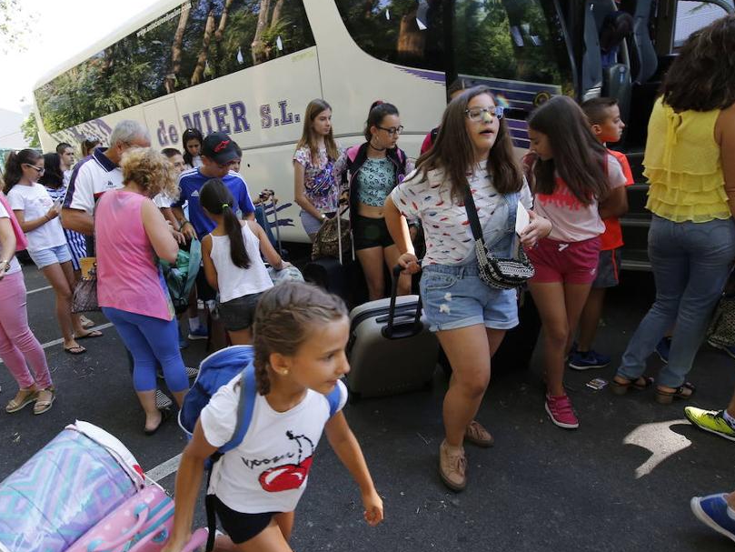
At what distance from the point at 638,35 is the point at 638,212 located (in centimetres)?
261

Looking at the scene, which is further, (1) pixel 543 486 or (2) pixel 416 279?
(2) pixel 416 279

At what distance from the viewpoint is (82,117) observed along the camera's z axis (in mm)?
10284

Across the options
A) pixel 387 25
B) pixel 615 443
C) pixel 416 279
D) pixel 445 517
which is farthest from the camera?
pixel 387 25

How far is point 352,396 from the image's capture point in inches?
134

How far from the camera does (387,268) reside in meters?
4.07

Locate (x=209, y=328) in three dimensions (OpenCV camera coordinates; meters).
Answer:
(-1.32, 0.44, 4.14)

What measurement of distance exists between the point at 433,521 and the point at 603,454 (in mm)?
1070

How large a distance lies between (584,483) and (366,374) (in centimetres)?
126

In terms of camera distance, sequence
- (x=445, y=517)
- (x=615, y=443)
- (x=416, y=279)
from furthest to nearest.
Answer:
(x=416, y=279), (x=615, y=443), (x=445, y=517)

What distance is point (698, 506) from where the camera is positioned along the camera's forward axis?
236 centimetres

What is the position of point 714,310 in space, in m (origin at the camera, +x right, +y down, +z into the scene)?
(1.90, 0.20, 3.24)

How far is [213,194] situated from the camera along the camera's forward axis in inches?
118

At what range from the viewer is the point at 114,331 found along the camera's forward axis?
5.14m

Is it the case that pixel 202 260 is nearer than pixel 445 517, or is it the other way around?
pixel 445 517

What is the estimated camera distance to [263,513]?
1.53m

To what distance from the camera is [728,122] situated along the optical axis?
9.26ft

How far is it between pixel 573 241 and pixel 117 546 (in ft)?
8.67

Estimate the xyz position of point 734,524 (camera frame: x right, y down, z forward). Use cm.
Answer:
(141, 97, 224)

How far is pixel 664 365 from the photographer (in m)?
3.86

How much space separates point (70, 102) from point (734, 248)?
38.8 feet

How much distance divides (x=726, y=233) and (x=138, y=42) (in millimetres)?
8400

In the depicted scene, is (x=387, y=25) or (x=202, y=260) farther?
(x=387, y=25)
